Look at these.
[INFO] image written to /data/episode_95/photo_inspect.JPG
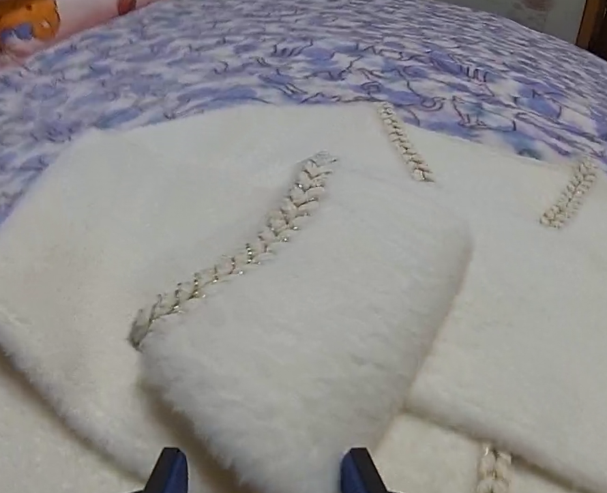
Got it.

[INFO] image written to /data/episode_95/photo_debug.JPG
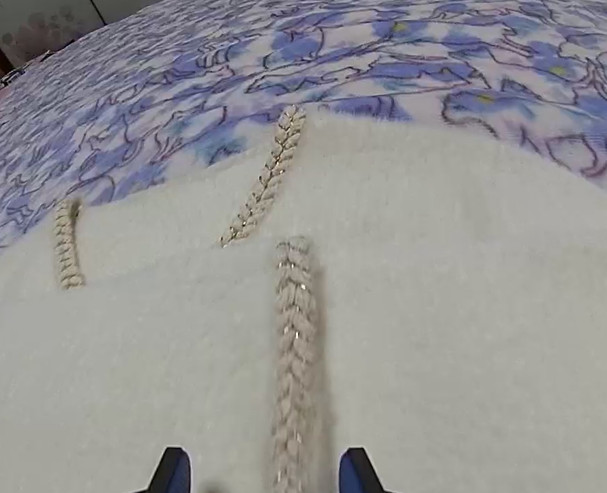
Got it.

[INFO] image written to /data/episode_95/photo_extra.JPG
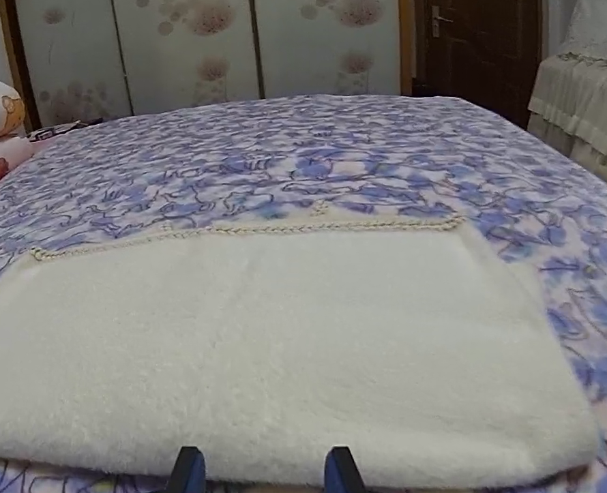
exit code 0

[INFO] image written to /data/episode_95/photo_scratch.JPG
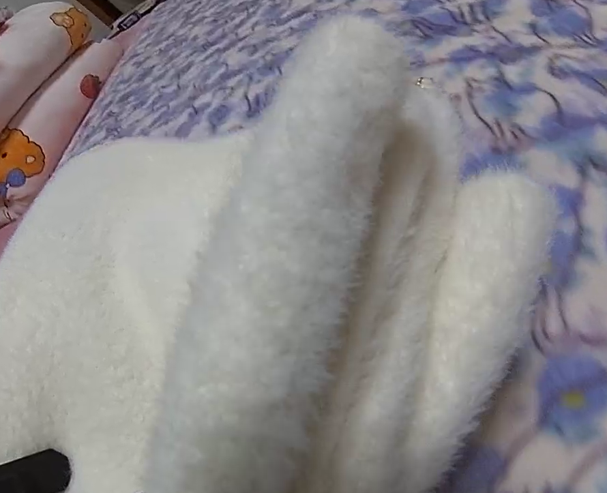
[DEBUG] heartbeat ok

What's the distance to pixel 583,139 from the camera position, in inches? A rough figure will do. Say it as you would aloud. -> Nine inches
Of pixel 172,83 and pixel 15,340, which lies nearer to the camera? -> Pixel 15,340
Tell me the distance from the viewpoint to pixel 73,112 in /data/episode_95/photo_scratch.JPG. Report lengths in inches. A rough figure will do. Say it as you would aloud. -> Thirty-six inches
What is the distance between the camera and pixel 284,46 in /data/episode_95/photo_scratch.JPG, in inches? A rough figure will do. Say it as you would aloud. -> Twenty inches
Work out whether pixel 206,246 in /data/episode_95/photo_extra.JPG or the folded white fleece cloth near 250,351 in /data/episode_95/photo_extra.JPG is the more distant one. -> Pixel 206,246 in /data/episode_95/photo_extra.JPG
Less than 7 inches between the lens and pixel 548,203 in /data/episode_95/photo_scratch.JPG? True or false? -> True
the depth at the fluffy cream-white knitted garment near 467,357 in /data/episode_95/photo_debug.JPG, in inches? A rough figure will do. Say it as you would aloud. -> Six inches
